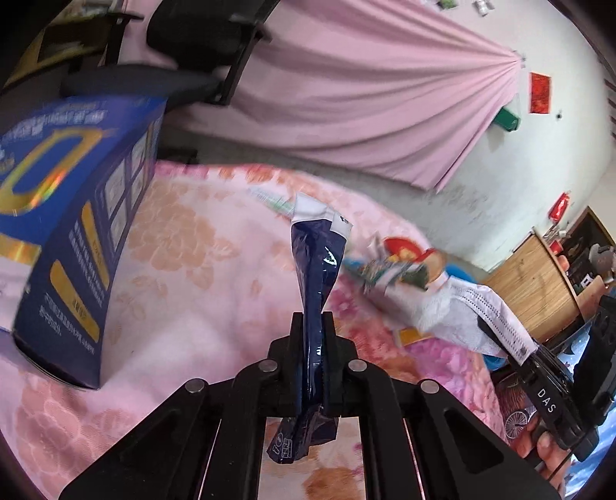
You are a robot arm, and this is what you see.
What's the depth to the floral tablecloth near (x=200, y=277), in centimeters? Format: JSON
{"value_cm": 17.9}
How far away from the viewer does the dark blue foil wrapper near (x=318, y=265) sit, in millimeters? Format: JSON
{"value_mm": 108}
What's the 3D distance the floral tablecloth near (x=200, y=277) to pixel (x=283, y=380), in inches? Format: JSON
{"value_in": 5.4}
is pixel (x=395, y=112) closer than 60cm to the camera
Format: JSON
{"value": false}
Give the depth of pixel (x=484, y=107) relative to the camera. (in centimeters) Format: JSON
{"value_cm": 80.3}
